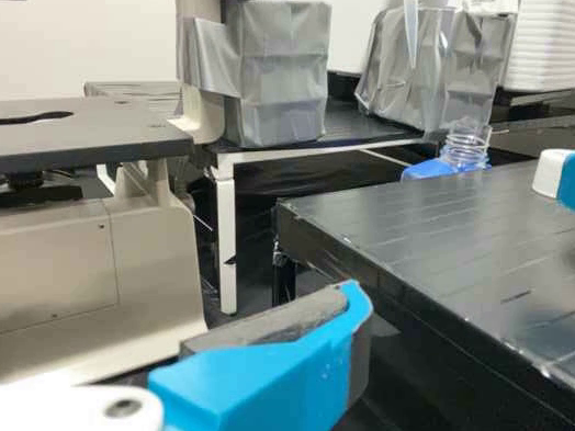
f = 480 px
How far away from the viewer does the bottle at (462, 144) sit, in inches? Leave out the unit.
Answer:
15.3
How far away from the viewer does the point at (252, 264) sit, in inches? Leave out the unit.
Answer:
20.7
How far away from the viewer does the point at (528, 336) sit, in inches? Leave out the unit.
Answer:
6.4
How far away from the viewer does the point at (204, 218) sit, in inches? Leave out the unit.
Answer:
17.9
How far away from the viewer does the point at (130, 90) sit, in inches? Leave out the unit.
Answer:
28.6
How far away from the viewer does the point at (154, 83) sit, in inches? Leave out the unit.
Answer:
32.4
